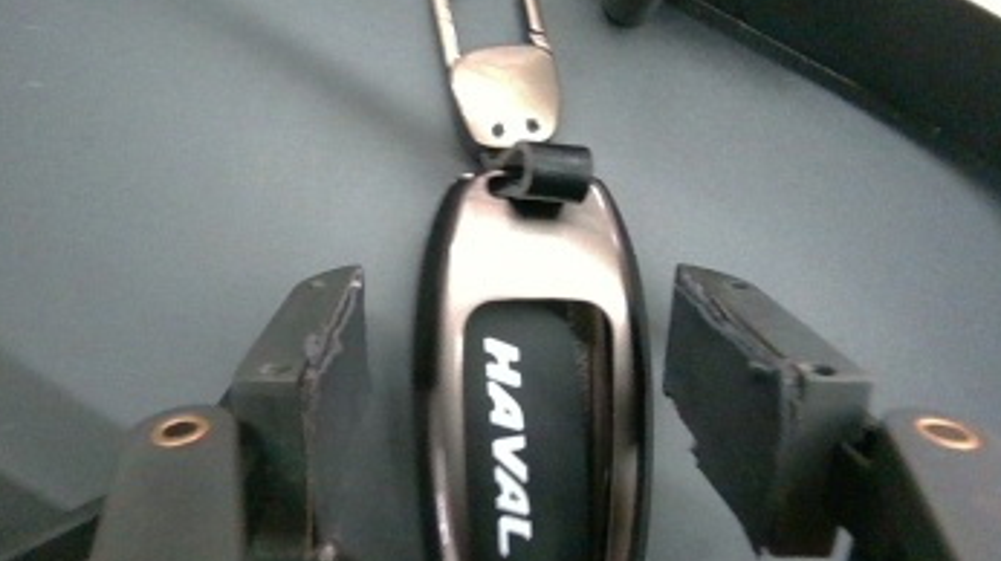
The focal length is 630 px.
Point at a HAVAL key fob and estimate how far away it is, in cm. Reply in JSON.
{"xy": [530, 377], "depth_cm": 9.0}
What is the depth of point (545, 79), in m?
0.128
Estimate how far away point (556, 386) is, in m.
0.090
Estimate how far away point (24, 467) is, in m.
0.116
